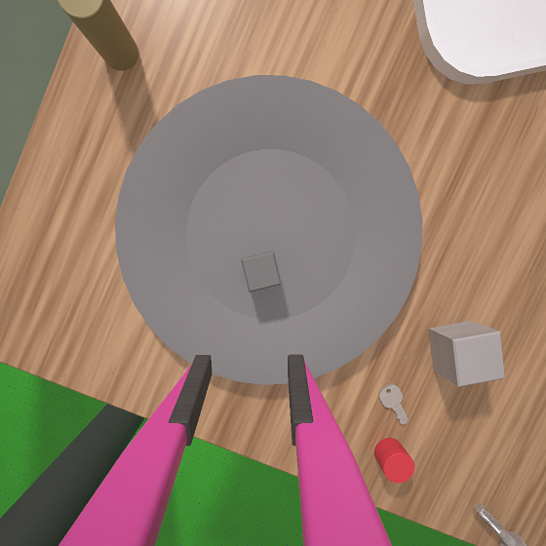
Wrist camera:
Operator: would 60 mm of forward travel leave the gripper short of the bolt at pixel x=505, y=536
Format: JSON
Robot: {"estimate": true}
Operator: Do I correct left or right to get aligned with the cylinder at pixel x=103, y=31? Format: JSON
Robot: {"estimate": "left"}
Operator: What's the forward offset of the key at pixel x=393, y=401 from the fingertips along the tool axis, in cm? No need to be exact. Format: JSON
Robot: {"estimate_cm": 12}
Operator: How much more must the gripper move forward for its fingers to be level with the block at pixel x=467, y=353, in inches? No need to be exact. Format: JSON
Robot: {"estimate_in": 4}
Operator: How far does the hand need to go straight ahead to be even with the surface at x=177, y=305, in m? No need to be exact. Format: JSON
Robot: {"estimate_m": 0.12}
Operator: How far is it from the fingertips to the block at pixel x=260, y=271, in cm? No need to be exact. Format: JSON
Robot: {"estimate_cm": 11}
